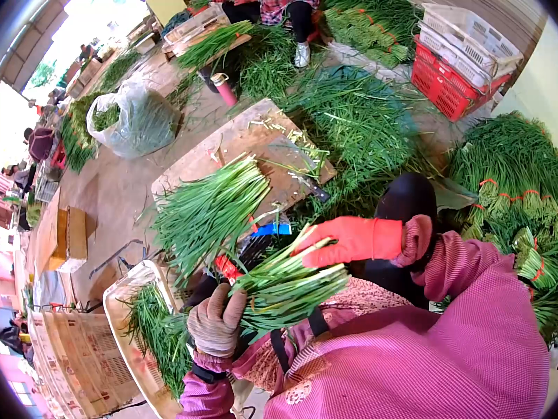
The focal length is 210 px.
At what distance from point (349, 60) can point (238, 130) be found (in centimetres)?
102.4

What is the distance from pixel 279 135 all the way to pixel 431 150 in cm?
80.5

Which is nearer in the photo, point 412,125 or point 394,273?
point 394,273

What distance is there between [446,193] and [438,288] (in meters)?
0.734

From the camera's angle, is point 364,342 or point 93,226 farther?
point 93,226

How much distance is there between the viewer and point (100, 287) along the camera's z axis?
114.7cm

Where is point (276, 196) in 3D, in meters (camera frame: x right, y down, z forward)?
(-0.008, -0.040, 0.649)

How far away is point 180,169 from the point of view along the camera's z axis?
779 mm

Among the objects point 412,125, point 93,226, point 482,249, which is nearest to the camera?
point 482,249

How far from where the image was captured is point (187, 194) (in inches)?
26.95

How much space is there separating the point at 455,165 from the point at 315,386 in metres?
1.073

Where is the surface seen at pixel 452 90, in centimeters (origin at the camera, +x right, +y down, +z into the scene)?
(88.9, -62.4, 70.0)

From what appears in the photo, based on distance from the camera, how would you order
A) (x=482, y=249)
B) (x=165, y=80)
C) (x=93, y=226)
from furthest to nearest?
(x=165, y=80) > (x=93, y=226) > (x=482, y=249)

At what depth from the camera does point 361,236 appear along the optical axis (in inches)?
10.74

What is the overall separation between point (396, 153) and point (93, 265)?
87.79 inches

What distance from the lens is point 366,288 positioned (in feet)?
1.430

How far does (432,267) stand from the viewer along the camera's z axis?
0.234m

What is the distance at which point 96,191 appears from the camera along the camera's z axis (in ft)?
4.802

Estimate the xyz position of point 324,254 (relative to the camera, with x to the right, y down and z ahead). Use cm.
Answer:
(6.3, 6.3, 28.9)

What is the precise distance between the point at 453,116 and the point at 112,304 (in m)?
1.975

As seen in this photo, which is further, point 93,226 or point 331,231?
point 93,226

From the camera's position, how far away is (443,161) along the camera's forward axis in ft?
2.757

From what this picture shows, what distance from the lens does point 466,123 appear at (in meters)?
0.839
